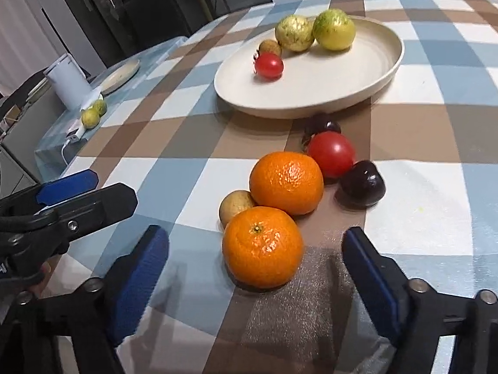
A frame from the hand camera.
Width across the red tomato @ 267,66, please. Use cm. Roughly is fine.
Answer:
3
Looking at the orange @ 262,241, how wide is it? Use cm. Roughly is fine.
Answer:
4
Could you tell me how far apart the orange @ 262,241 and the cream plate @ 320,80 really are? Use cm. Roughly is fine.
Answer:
19
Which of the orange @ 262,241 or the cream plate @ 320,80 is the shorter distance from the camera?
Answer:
orange
